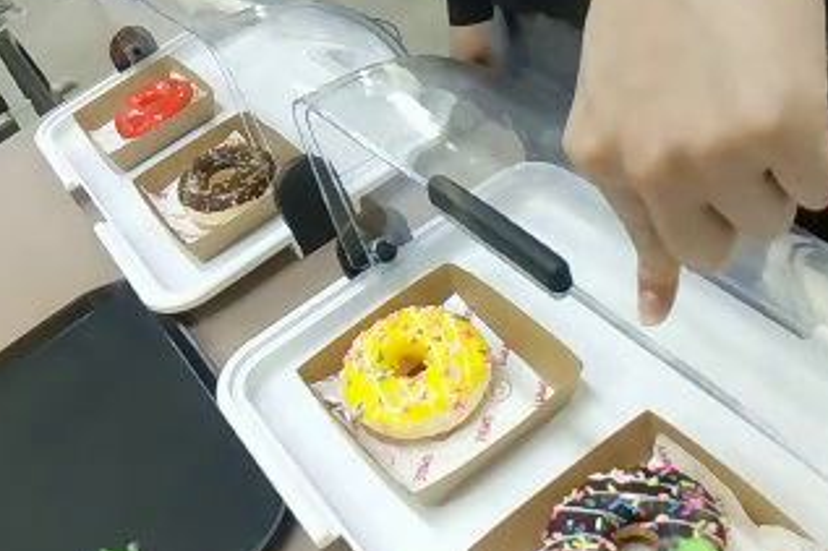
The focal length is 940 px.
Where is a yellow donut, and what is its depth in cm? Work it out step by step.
Position in the image: (421, 366)
Endpoints: (343, 373), (489, 373)
Span in the image = 489 − 343 = 146 px
Physical span ≈ 9.1 cm
Depth = focal length × physical span / span in the image = 940 × 9.1 / 146 = 58.6 cm
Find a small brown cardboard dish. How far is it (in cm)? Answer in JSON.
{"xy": [526, 335], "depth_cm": 57.5}
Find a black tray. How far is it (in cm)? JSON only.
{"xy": [90, 440], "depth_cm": 67.3}
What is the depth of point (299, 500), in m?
0.54
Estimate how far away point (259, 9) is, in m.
0.68
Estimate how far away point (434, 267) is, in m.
0.63
